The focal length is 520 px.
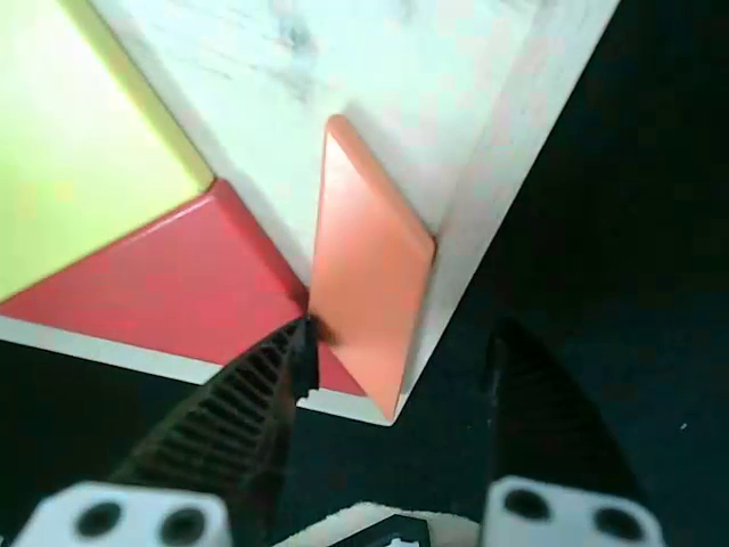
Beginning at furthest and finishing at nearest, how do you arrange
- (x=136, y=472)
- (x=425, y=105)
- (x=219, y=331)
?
(x=219, y=331), (x=425, y=105), (x=136, y=472)

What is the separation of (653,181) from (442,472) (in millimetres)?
107

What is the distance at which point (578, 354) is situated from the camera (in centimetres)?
13.8

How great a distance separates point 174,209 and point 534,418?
83 mm

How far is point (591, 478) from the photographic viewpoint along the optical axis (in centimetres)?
8.0

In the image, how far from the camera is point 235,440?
0.292 feet

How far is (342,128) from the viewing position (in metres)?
0.102

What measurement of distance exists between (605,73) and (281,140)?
2.54 inches

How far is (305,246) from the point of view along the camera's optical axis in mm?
120

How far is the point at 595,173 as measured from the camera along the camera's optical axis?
0.362 feet

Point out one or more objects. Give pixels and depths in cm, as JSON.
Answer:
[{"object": "red triangle", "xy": [161, 285], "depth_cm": 12.2}, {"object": "orange parallelogram", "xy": [371, 290], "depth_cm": 11.9}]

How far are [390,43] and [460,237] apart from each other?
0.042 m

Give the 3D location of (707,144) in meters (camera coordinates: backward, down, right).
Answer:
(-0.106, -0.025, 0.072)

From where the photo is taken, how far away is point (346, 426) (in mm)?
156

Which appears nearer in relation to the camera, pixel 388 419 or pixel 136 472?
pixel 136 472

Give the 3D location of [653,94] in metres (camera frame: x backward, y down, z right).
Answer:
(-0.101, -0.033, 0.058)

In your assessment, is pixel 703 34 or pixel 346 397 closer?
pixel 703 34

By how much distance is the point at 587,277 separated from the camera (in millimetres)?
125
